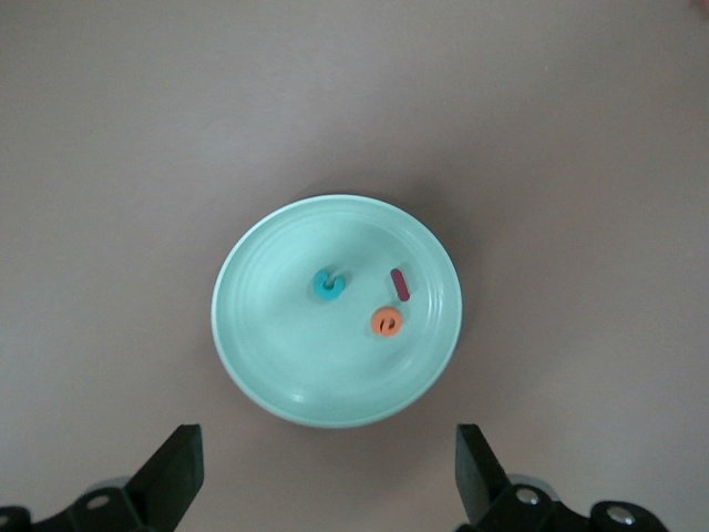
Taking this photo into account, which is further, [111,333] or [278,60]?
[111,333]

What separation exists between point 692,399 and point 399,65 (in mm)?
433

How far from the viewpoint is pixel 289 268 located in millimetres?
345

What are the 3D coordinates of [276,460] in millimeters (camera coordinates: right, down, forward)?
(-76, 177, 400)

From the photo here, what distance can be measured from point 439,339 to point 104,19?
34.0cm

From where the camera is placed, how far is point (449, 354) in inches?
14.02

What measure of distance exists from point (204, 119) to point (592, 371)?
0.408 m

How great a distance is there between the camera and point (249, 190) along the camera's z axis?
330 millimetres

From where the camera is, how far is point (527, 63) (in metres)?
0.325

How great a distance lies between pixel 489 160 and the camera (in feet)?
1.124

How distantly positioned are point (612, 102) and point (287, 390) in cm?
35.5

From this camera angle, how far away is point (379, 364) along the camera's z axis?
0.373m

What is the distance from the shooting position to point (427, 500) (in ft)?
1.415

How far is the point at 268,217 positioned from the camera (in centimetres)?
30.9

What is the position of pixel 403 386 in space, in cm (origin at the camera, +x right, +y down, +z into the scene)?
(4.0, 10.0, 37.3)

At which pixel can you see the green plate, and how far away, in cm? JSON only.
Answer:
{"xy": [255, 378], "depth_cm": 35.6}

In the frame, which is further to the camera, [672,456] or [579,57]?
[672,456]

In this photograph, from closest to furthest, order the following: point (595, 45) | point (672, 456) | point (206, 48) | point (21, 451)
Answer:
point (206, 48), point (595, 45), point (21, 451), point (672, 456)
